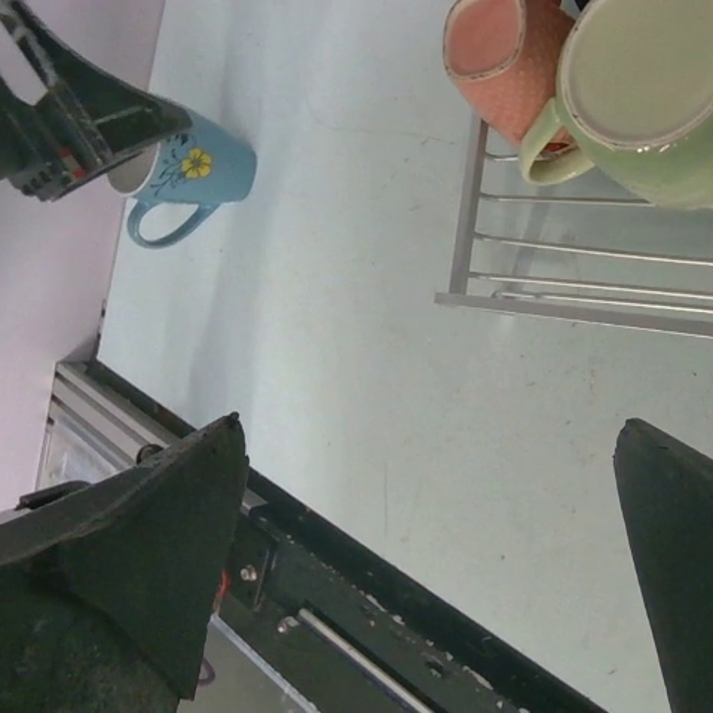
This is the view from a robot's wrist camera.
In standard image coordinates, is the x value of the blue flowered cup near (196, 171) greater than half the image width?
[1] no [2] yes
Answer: 1
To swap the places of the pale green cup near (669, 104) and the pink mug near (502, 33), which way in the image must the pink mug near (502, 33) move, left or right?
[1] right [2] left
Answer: 1
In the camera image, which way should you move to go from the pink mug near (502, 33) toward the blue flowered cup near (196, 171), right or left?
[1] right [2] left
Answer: 2
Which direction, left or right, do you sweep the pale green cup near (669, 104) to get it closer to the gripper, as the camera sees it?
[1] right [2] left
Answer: 2
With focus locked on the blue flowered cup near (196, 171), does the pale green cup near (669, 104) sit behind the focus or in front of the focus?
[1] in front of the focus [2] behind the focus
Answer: 1
